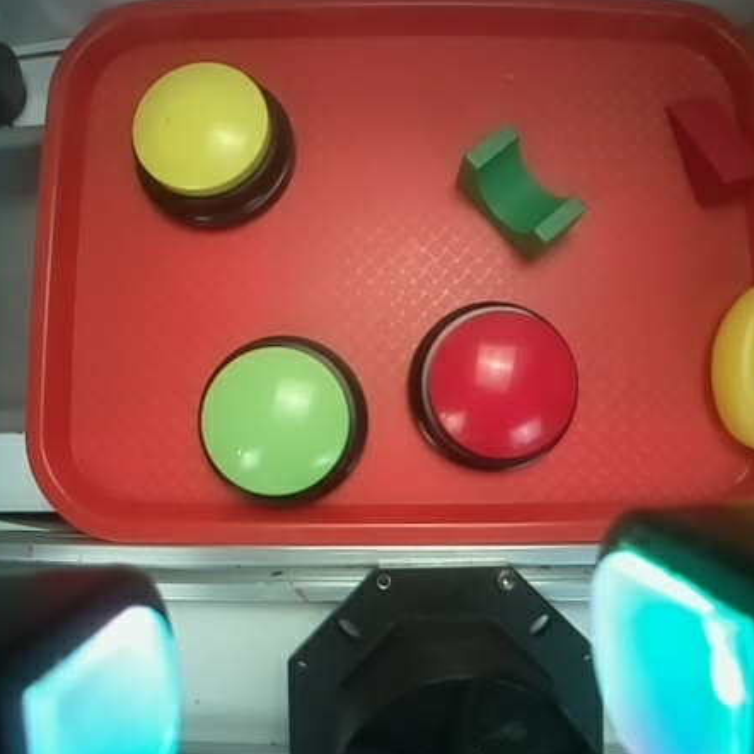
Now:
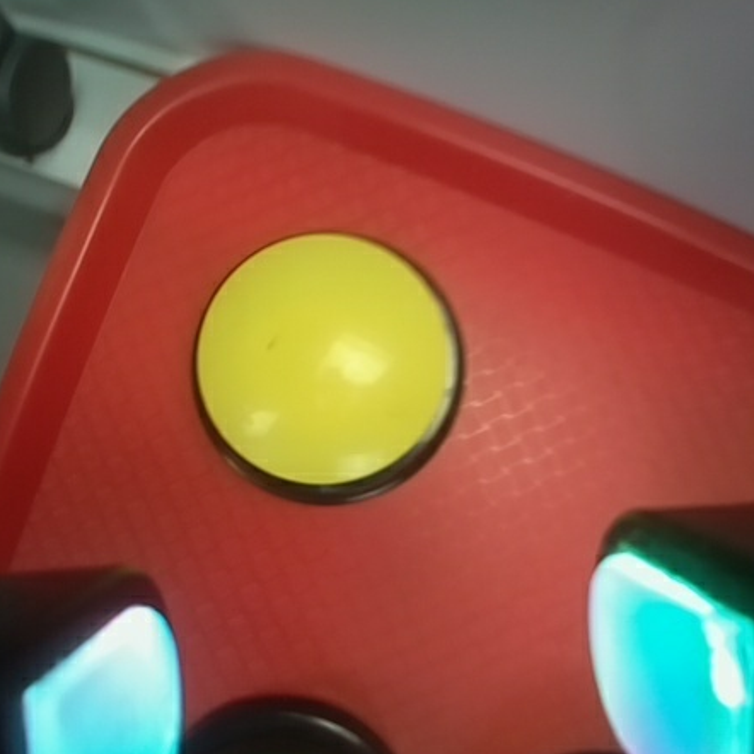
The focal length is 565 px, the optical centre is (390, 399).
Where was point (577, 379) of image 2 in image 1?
[361, 109]
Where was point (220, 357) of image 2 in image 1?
[147, 143]
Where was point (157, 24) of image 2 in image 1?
[58, 20]
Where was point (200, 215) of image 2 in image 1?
[117, 108]
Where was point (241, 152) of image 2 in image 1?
[127, 67]
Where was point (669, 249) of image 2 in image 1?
[383, 19]
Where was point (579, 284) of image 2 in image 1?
[342, 60]
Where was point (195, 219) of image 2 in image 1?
[114, 111]
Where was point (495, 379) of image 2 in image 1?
[313, 127]
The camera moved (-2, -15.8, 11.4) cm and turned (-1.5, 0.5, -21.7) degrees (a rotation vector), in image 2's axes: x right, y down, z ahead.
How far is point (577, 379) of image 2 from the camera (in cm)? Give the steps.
Same point in image 1: (361, 109)
Lens distortion: small
With the camera's turn undone = (361, 109) rotated by (1.5, -0.5, 21.7) degrees = (469, 100)
Parallax in y = 100 − 379 = -279 px
Pixels from centre = 100 − 399 = -299 px
Depth = (focal length × move down − pixels from centre × move ahead) / parallax = (565 × (-15.8) − (-299) × 11.4) / (-279) = (-8927 − (-3408.6)) / (-279) = -5518.4 / (-279) = 19.8 cm
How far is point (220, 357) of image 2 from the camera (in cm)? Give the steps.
Same point in image 1: (147, 143)
Lens distortion: too large to triangulate
Depth by eye ≈ 15.2 cm
